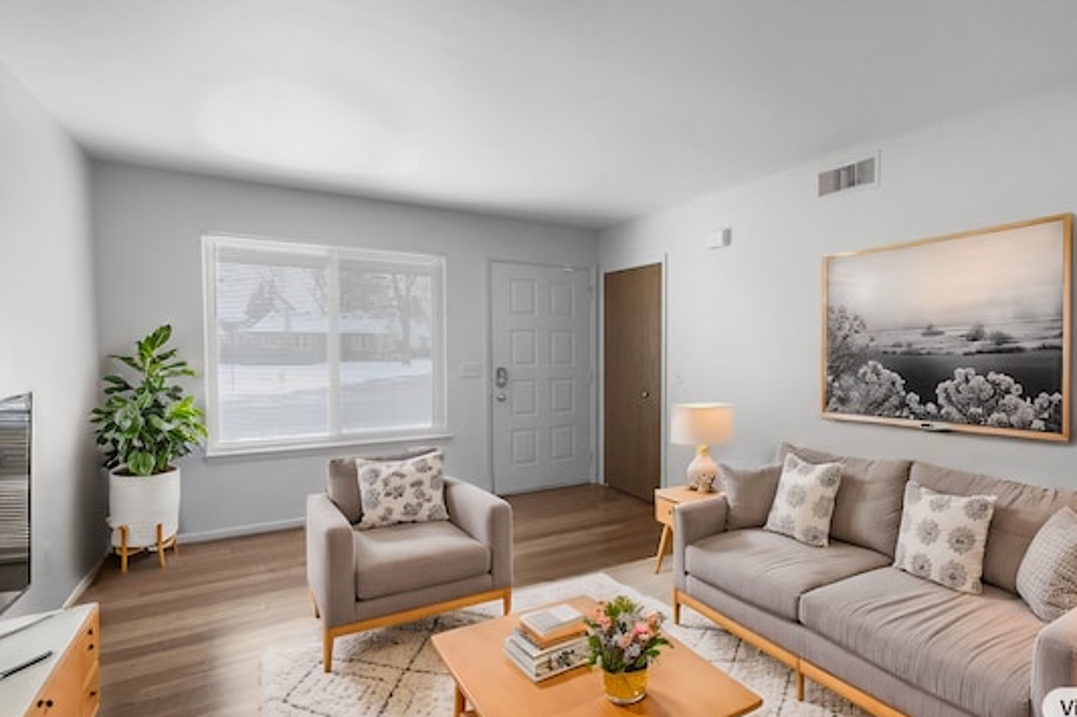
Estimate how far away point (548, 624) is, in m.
2.10
